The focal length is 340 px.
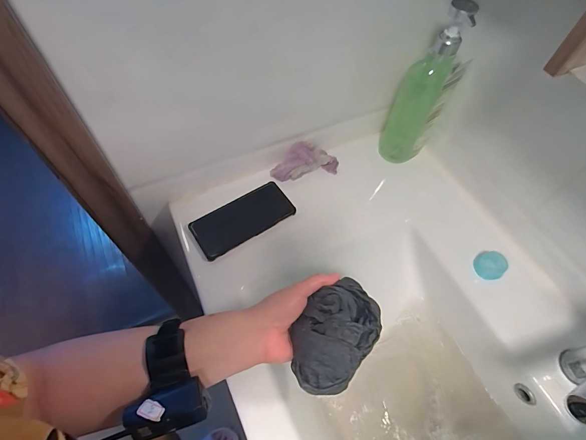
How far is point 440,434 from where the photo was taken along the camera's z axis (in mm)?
512

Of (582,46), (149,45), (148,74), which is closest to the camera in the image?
(582,46)

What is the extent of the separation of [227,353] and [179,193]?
1.103 feet

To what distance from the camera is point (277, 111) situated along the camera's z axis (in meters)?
0.55

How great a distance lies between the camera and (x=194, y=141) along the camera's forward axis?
1.680ft

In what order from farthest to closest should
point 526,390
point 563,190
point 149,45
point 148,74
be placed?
1. point 563,190
2. point 526,390
3. point 148,74
4. point 149,45

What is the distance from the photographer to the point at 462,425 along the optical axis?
527 millimetres

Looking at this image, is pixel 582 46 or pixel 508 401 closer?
pixel 582 46

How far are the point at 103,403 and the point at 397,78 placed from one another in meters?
0.63

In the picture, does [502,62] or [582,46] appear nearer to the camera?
[582,46]

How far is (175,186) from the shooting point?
0.57m

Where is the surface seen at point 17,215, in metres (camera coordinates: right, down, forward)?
(-1.400, -0.024, 1.708)

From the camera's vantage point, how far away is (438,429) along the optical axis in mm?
516

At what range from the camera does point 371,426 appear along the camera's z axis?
52.0 centimetres

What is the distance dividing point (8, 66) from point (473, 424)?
29.51 inches

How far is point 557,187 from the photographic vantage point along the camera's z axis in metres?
0.53

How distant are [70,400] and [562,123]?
27.71 inches

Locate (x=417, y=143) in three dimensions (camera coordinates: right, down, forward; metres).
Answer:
(0.236, -0.146, 0.636)

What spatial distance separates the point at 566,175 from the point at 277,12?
49.7 centimetres

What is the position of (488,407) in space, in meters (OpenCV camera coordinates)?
(0.317, 0.305, 0.545)

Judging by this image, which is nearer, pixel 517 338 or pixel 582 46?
pixel 582 46

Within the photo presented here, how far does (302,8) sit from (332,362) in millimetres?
457

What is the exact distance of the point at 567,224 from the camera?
1.755ft
